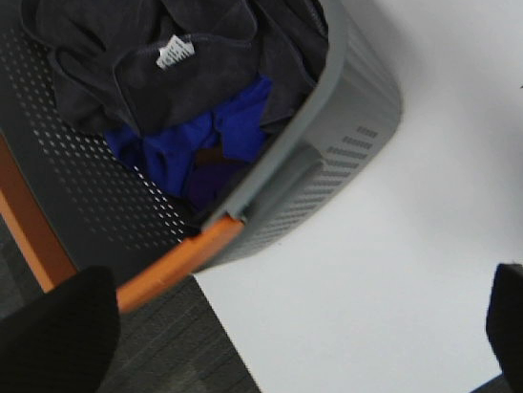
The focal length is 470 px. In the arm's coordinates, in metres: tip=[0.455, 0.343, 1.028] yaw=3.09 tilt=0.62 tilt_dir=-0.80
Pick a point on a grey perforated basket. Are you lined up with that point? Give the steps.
Grey perforated basket: pixel (334, 129)
Where the gripper would land if lowered straight down: (463, 230)
Gap right in the picture ~ -0.055 m
Gap up in the picture ~ 0.066 m
Picture right, in the arm's axes = (cos(yaw), sin(yaw)) = (cos(3.09), sin(3.09)) = (-0.999, 0.052)
Picture up, in the arm's axes = (-sin(yaw), cos(yaw)) = (-0.052, -0.999)
Move = gap right * picture right + gap up * picture up = -0.055 * (-0.999, 0.052) + 0.066 * (-0.052, -0.999) = (0.052, -0.069) m
New position = tip + move = (0.455, 0.343) + (0.052, -0.069) = (0.507, 0.274) m
Length of the move = sqrt(0.052**2 + (-0.069)**2) = 0.086 m
Lined up (within 0.02 m)? 0.086 >= 0.02, so no
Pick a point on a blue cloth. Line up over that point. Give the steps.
Blue cloth: pixel (200, 142)
Where the gripper would land if lowered straight down: (463, 230)
Gap right in the picture ~ -0.221 m
Gap up in the picture ~ 0.072 m
Picture right, in the arm's axes = (cos(yaw), sin(yaw)) = (cos(3.09), sin(3.09)) = (-0.999, 0.052)
Picture up, in the arm's axes = (-sin(yaw), cos(yaw)) = (-0.052, -0.999)
Move = gap right * picture right + gap up * picture up = -0.221 * (-0.999, 0.052) + 0.072 * (-0.052, -0.999) = (0.217, -0.083) m
New position = tip + move = (0.455, 0.343) + (0.217, -0.083) = (0.672, 0.260) m
Length of the move = sqrt(0.217**2 + (-0.083)**2) = 0.232 m
Lined up before moving (within 0.02 m)? 0.232 >= 0.02, so no
